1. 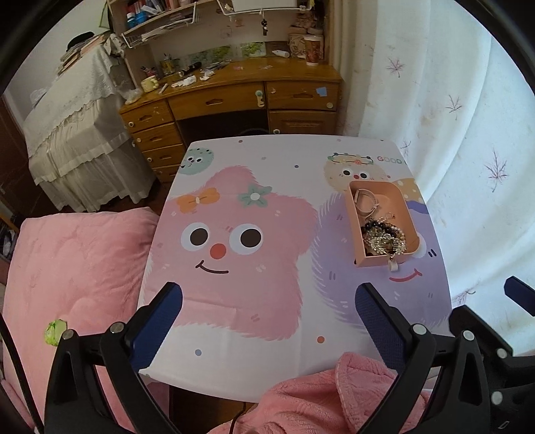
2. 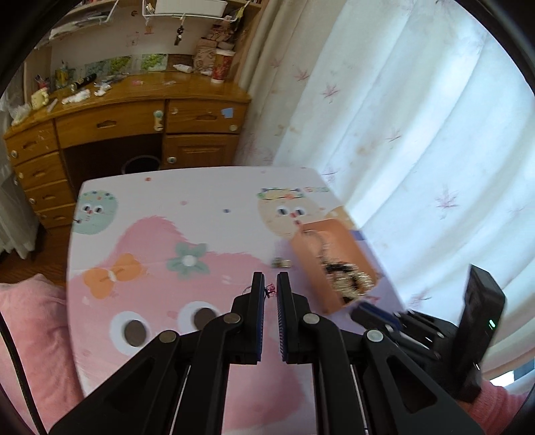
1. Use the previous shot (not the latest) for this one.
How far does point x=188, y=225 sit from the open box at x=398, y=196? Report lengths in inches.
18.7 in.
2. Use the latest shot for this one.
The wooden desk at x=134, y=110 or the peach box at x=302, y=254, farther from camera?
The wooden desk.
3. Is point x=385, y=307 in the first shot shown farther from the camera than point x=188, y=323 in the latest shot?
No.
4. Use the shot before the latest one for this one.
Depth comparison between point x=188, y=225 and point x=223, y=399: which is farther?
Point x=188, y=225.
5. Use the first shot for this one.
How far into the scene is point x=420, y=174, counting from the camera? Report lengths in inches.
17.0 in.
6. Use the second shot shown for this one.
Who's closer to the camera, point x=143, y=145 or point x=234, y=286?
Point x=234, y=286.
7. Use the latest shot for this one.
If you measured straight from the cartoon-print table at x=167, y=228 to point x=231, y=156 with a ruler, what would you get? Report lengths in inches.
27.1 in.
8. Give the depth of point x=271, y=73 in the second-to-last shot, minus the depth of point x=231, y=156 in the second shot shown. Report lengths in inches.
-8.0 in.
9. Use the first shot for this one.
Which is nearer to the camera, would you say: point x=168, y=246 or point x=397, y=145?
Point x=168, y=246.
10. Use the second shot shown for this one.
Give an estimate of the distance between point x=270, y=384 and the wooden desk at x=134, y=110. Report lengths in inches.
34.7 in.
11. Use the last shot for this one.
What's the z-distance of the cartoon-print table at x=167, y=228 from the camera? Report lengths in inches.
13.6 in.
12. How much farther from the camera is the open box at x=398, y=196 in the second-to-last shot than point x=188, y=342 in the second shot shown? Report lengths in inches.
12.7 in.
